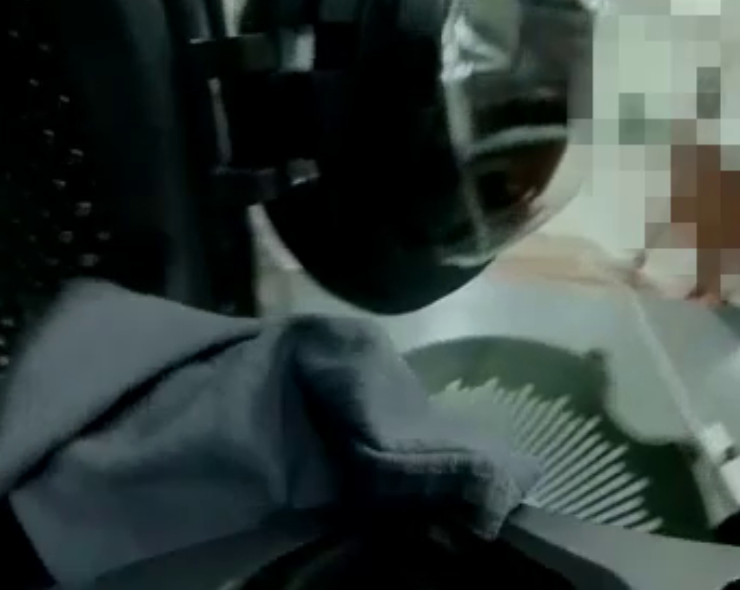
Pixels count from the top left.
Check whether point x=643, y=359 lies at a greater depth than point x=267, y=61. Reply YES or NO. YES
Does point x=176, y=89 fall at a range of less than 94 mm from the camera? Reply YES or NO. NO
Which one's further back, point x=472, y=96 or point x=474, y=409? Between point x=472, y=96 and point x=474, y=409, the object deeper in the scene is point x=474, y=409.
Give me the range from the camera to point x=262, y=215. From the lens, point x=262, y=215 is about 207 mm away.
